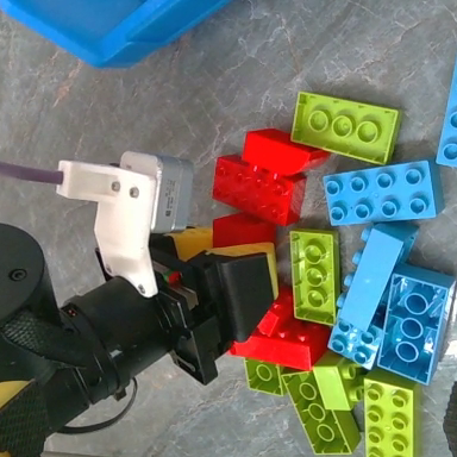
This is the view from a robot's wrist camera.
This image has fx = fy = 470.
Judging by the picture, is the lime green lego seen at (393, 413) right of the gripper or left of it? right
Does a move to the right take the gripper toward the lime-green plastic brick seen at (355, 130)? Yes.
Should the lime green lego seen at (393, 413) go down or up in the frame in order to reach the lime-green plastic brick seen at (355, 130)? up
